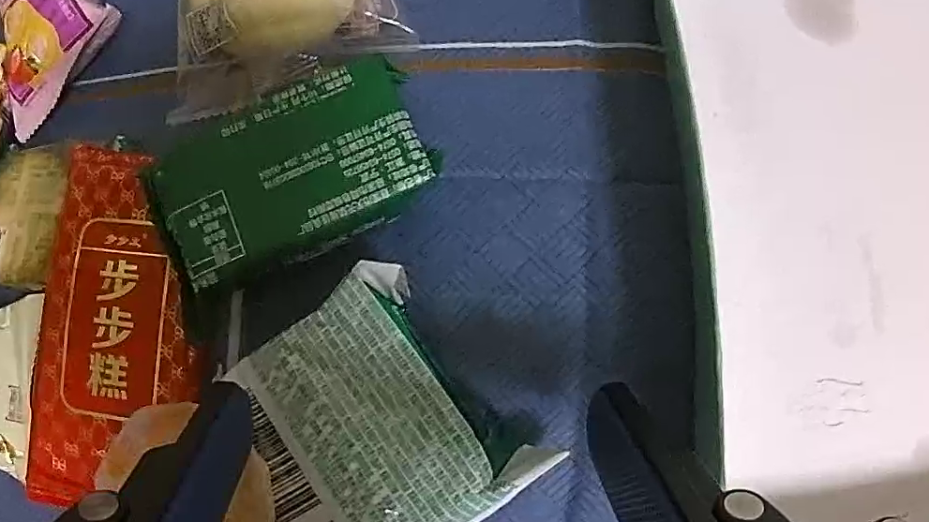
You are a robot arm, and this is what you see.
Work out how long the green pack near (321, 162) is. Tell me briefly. About 7.0 cm.
